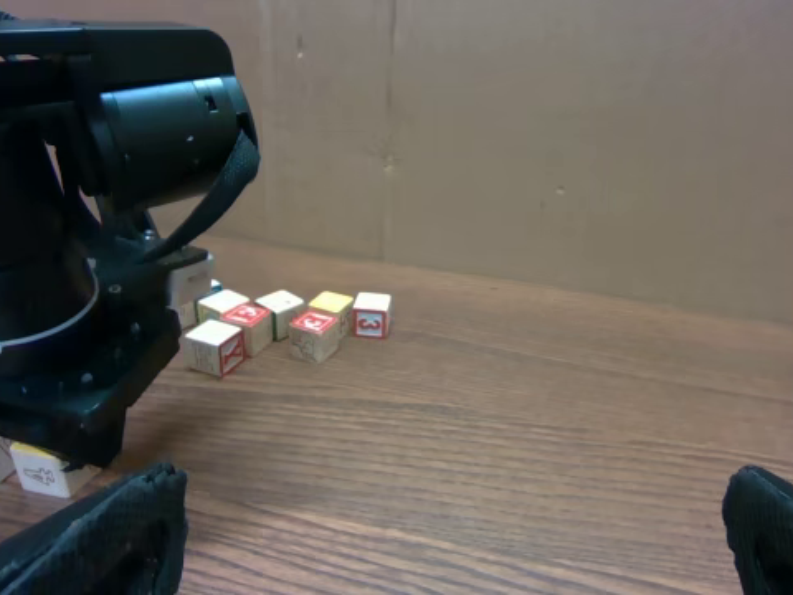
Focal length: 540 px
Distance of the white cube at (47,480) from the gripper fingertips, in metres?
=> 0.31
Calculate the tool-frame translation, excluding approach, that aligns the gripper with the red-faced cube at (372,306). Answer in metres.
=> 0.09 left / 0.13 down
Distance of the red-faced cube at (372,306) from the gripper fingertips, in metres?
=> 0.39
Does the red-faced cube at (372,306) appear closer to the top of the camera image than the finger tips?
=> yes
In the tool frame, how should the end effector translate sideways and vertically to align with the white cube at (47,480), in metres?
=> 0.23 left / 0.14 down
